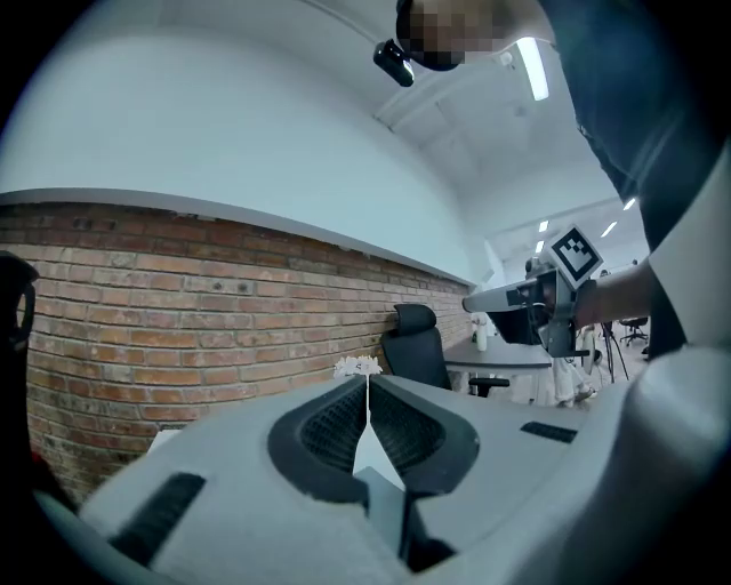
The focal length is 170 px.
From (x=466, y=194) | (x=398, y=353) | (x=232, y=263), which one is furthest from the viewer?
(x=466, y=194)

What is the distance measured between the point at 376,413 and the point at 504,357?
1.332 m

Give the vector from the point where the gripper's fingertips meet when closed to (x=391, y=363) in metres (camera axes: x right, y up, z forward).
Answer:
(0.116, -0.291, 0.689)

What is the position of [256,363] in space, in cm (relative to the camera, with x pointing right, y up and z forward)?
(-38.2, -24.8, 52.0)

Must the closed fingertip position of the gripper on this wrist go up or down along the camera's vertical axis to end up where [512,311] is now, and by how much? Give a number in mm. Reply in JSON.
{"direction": "up", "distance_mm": 28}

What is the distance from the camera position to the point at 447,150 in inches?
68.83

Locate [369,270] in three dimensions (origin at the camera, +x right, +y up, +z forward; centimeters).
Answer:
(2.1, 13.0, 96.8)

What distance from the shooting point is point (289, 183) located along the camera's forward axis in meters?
0.556

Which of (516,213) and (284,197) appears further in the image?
(516,213)

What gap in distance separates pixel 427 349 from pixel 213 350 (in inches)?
41.34

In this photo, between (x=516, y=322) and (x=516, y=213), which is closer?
(x=516, y=322)

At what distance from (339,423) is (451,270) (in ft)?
5.412

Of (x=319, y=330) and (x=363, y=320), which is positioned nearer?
(x=319, y=330)

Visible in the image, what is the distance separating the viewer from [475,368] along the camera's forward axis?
0.957 metres

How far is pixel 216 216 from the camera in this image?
17.57 inches

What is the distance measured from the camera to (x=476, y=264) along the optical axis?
217.6cm

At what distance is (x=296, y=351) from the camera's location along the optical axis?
2.053ft

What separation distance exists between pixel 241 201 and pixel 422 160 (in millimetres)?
1941

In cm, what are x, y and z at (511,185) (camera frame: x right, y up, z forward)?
(213.3, 158.2, 184.1)

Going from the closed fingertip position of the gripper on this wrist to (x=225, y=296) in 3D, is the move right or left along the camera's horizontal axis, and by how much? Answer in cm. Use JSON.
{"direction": "left", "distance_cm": 48.0}

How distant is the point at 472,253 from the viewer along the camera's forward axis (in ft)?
7.245

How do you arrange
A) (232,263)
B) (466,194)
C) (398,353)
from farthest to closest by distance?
(466,194) → (398,353) → (232,263)

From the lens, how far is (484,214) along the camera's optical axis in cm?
214.6

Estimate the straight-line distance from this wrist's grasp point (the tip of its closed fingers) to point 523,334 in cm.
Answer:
24.4

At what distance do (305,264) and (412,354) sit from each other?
722 mm

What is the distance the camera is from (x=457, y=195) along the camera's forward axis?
92.01 inches

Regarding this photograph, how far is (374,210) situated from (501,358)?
124.5cm
